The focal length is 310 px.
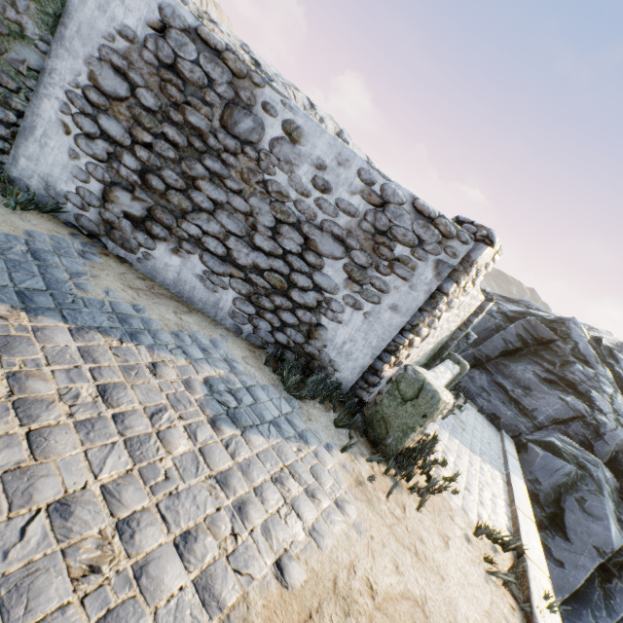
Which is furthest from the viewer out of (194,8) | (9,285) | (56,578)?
(194,8)

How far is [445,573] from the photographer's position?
3139 mm

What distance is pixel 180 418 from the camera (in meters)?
2.70

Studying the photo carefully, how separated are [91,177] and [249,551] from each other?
4537 mm

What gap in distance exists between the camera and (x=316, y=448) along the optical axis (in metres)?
3.53

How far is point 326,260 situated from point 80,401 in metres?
3.05

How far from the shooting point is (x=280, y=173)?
395 cm

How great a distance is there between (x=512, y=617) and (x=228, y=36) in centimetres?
1757

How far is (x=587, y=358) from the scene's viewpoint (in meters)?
10.8

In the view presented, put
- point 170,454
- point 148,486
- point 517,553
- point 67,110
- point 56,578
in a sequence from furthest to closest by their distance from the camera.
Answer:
point 517,553 > point 67,110 > point 170,454 > point 148,486 > point 56,578

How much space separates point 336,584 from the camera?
2322 mm

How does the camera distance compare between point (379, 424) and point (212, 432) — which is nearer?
point (212, 432)

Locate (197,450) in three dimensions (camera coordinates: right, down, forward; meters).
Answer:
(-0.93, 1.13, 2.53)

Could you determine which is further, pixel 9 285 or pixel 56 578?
pixel 9 285

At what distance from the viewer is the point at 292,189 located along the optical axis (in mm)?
3996

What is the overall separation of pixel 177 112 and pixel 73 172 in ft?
5.17

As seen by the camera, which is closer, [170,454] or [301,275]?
[170,454]

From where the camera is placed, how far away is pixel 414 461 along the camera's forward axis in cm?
441

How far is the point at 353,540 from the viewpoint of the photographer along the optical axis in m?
2.76

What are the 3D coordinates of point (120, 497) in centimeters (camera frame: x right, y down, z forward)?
(-118, 115, 192)

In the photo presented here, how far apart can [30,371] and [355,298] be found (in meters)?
3.46

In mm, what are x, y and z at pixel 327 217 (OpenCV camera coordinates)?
(211, -1232, 4086)

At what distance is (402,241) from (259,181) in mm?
2019
